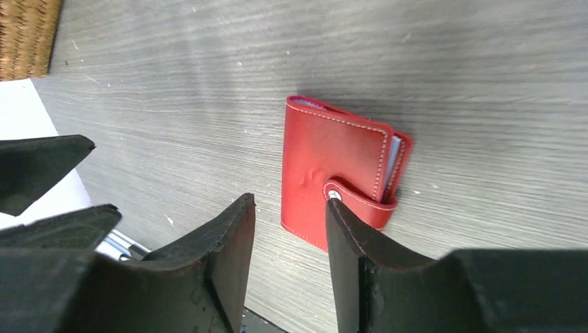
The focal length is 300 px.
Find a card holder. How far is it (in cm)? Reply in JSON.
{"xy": [346, 150], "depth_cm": 17.1}
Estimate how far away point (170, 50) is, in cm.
25.5
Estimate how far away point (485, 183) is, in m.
0.153
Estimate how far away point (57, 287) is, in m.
0.032
